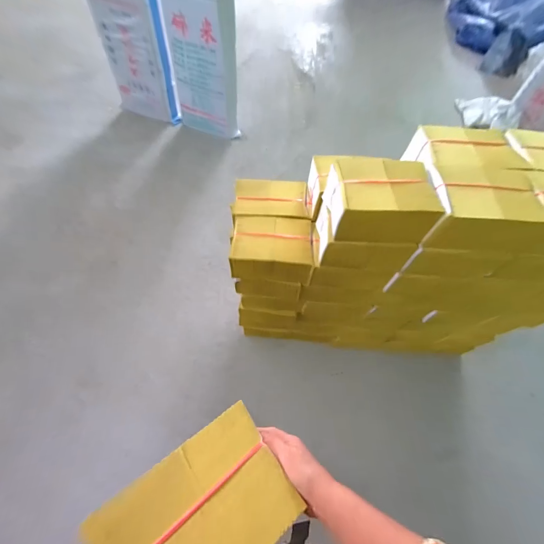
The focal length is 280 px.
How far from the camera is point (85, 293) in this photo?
1.444 m

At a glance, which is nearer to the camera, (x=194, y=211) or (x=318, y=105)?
(x=194, y=211)

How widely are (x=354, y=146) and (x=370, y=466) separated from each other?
179.3 cm

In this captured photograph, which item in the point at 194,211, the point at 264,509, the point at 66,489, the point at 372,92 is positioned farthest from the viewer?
the point at 372,92

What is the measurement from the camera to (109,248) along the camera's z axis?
60.29 inches

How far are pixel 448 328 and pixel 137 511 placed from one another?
115.3 centimetres

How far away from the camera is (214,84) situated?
180.2 cm

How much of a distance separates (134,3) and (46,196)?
127.3 centimetres

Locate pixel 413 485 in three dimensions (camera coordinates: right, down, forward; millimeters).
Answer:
(526, 792, 1051)

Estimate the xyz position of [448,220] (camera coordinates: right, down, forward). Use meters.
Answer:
(0.378, -0.111, 0.606)

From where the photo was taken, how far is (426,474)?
103.6 cm

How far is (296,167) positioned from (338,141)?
44.3cm

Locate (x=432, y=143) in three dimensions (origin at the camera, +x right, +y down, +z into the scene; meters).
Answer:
(0.400, -0.320, 0.706)

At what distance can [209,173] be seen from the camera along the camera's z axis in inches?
71.90

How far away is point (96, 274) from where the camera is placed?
149.1 cm

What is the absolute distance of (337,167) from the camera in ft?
2.146

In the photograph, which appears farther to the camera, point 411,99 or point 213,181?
point 411,99

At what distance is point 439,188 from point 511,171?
0.194 metres

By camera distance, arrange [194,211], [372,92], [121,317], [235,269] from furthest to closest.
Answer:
[372,92] > [194,211] > [121,317] > [235,269]

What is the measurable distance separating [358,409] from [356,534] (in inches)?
39.47

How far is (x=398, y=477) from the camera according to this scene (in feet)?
3.565

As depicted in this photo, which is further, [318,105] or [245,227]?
[318,105]

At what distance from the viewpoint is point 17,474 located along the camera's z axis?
1017mm
